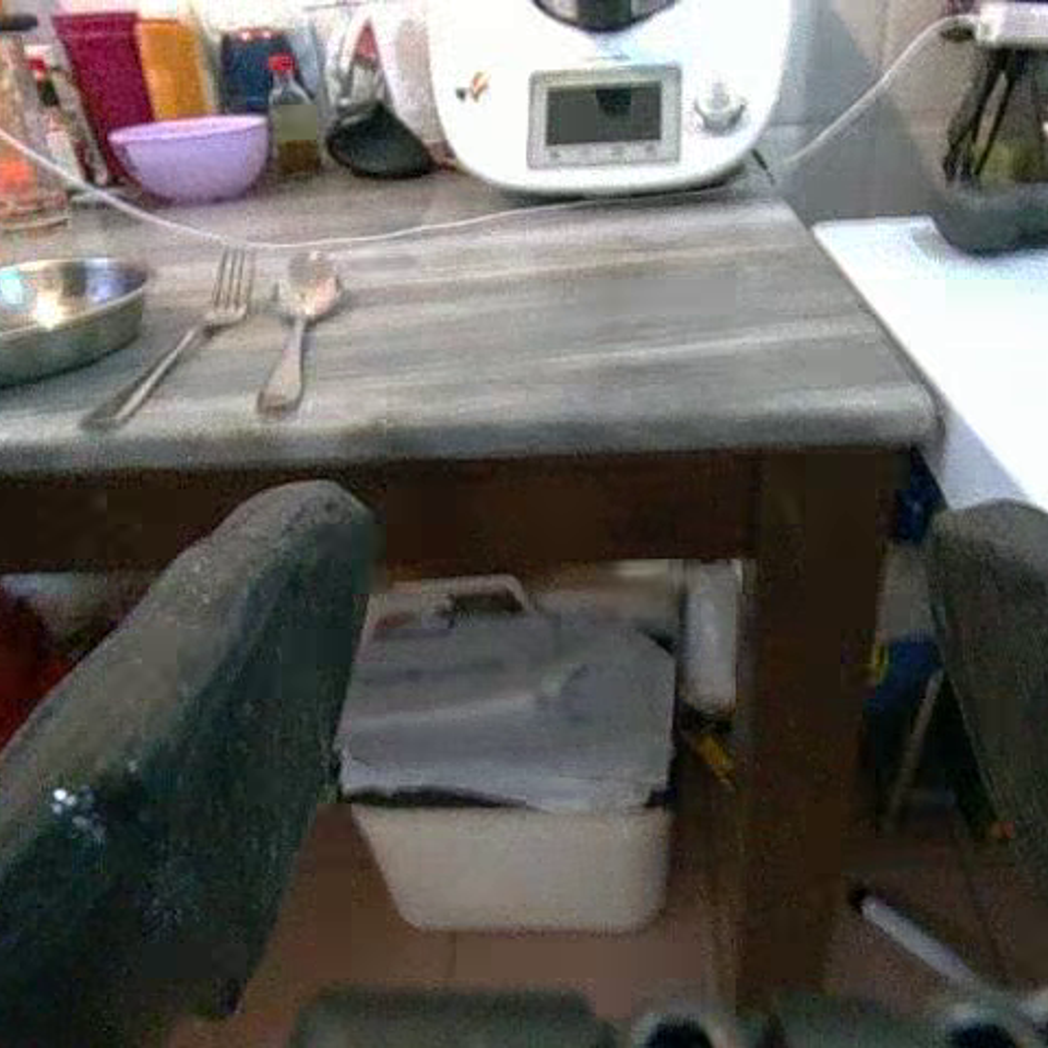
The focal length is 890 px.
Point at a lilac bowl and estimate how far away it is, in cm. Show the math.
Pixel: (199, 158)
Edge pixels: (126, 167), (267, 152)
Apparent span = sqrt((267 - 126)**2 + (167 - 152)**2) = 142 px
Physical span ~ 12.4 cm
Distance = focal length * physical span / apparent span = 890 * 12.4 / 142 = 77.7 cm
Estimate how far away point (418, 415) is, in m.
0.373
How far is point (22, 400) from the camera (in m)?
0.416
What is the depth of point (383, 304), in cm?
51.1
